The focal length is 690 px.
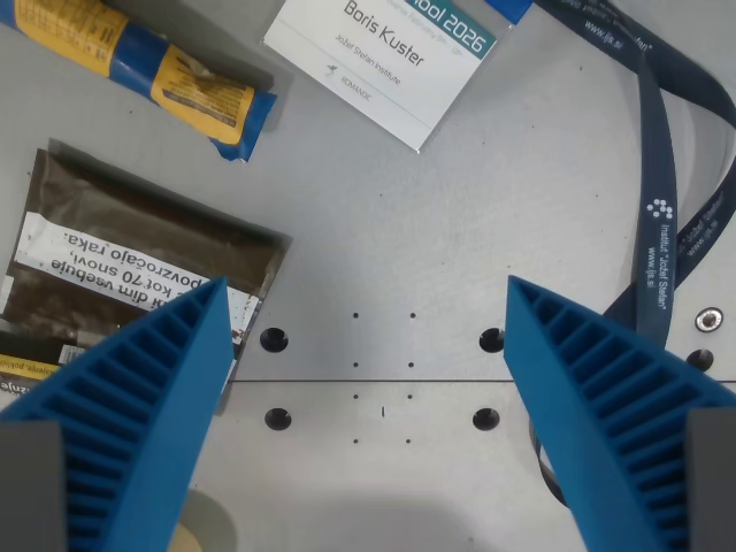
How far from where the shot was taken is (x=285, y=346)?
0.445 meters

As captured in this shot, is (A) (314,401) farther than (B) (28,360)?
Yes

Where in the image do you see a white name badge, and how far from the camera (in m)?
[385,58], 0.372 m

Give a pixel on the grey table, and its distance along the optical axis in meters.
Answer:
[381,231], 0.413 meters

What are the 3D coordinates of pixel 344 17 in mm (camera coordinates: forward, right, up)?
(364, -14, 138)

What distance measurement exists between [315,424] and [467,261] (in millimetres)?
153

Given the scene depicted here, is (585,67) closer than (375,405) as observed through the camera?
Yes

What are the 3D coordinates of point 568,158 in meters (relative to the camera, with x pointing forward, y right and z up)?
(0.396, 0.112, 0.071)

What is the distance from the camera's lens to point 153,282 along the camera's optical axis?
0.420 meters

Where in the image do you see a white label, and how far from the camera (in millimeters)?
[137,258], 413 millimeters

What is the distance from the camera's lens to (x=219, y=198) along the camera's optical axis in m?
0.404

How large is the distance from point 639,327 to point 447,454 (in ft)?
0.505

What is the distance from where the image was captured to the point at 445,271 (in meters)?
0.425

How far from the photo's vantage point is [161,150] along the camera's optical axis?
392 mm

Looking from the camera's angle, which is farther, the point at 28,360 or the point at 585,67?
the point at 28,360

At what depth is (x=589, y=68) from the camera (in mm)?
376

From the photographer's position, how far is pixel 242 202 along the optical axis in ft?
1.330

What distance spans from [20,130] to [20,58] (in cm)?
3.9

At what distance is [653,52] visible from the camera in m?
0.366

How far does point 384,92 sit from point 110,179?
0.163m
